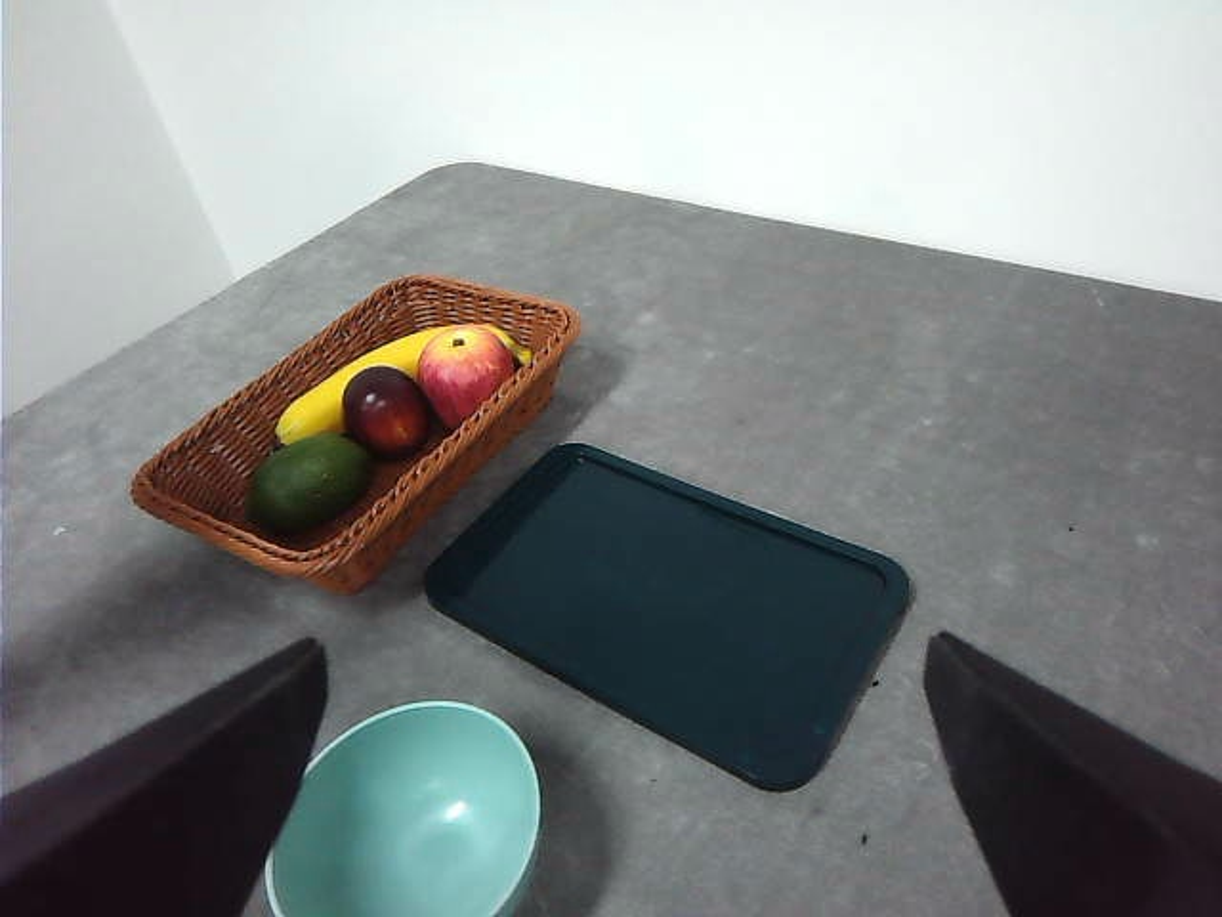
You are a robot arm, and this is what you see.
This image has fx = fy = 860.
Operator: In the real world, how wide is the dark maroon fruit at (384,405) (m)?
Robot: Approximately 0.064 metres.
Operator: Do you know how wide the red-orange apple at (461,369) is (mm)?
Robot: Approximately 67 millimetres.
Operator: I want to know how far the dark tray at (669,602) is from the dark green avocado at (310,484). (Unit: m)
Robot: Approximately 0.249 metres.
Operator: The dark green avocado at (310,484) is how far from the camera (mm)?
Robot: Approximately 566 millimetres.
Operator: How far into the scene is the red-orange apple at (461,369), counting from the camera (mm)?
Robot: Approximately 598 millimetres.
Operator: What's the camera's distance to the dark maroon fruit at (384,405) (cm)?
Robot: Approximately 59.4 centimetres.
